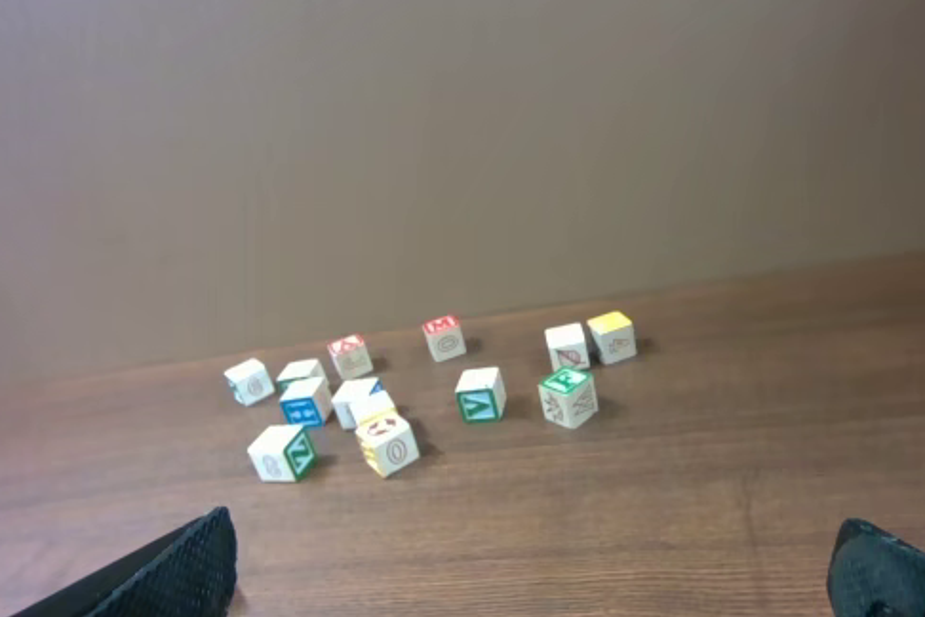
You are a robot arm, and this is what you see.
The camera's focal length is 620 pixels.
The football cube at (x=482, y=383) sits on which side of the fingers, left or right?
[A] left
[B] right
[A] left
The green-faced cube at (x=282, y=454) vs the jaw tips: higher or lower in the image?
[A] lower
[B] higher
[B] higher
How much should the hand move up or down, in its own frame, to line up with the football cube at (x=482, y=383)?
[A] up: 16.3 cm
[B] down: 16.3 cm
[B] down: 16.3 cm
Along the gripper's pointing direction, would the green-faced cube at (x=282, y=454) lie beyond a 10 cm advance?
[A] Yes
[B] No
[A] Yes
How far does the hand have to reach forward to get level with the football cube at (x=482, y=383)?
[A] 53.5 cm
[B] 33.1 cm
[B] 33.1 cm
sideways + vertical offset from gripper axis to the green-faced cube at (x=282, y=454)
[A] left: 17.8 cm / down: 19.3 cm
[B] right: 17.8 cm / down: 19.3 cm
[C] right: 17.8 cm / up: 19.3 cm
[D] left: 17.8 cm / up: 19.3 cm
[A] left: 17.8 cm / down: 19.3 cm
